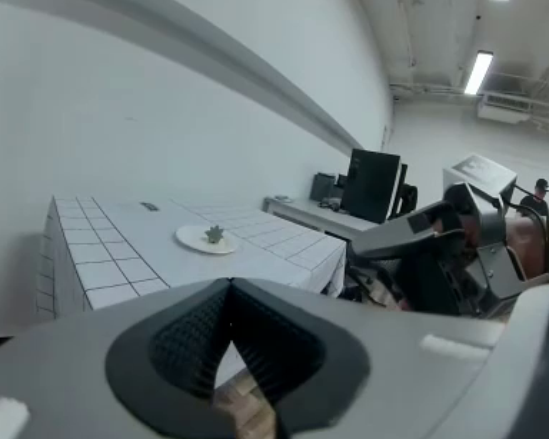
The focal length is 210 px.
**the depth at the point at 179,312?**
Approximately 7.7 cm.

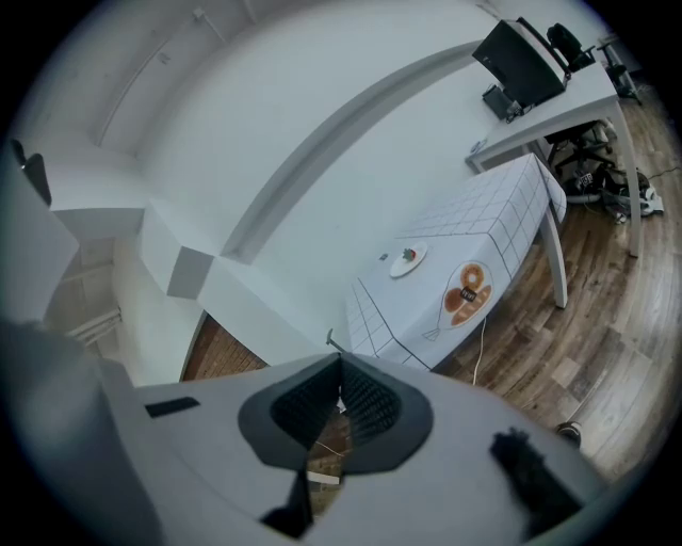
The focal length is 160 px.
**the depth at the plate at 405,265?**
Approximately 49.8 cm.

